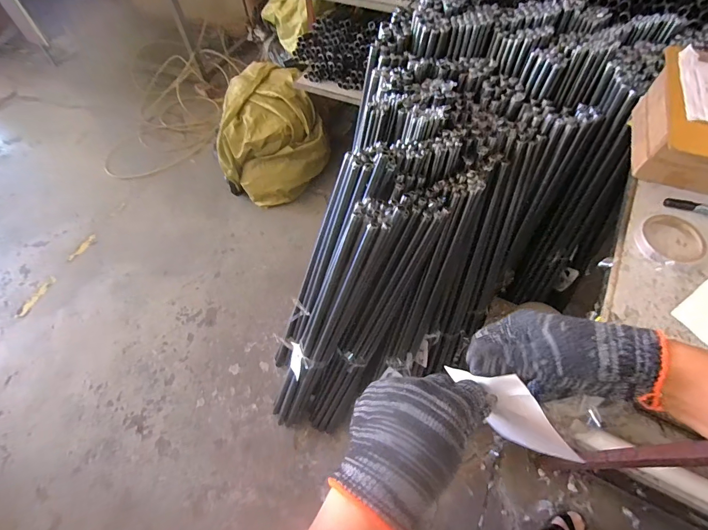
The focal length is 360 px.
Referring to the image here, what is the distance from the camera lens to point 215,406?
1253 millimetres

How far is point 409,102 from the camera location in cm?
83.5

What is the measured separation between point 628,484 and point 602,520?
206 millimetres

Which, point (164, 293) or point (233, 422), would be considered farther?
point (164, 293)

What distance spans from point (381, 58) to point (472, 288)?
66.8 cm

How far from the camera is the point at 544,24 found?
845 millimetres

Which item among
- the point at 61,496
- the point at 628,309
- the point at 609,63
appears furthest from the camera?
the point at 61,496

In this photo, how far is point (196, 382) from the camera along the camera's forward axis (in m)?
1.289

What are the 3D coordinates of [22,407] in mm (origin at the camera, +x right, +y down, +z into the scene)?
(-1177, 508, 1262)

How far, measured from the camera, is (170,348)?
53.52 inches

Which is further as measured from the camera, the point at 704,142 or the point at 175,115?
the point at 175,115

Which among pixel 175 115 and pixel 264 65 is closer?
pixel 264 65

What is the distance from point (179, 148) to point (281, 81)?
0.769 metres

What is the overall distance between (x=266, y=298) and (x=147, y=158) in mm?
1133

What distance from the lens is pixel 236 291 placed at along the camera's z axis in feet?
4.892

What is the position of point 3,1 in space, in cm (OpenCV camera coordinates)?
(-176.5, -132.8, 178.9)

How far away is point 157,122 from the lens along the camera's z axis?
6.426ft

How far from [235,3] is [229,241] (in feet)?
5.795

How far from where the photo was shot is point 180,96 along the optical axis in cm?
195.2

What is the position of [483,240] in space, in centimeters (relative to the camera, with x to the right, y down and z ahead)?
(34.0, -6.5, 93.0)

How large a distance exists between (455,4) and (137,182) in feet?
5.477

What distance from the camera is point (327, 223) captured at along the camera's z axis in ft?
2.819

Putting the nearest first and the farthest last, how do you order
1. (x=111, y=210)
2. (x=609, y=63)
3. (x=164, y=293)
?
(x=609, y=63) → (x=164, y=293) → (x=111, y=210)
